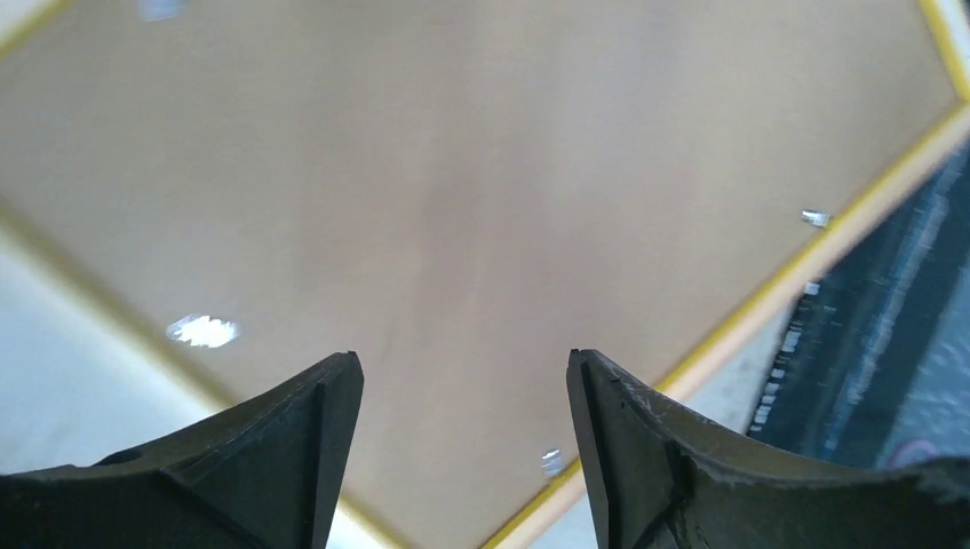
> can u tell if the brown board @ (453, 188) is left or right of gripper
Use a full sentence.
To reach the brown board, the hand has to go left.
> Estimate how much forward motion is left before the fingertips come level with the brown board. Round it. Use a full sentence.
The forward offset of the brown board from the gripper's fingertips along the gripper's axis is 11 cm.
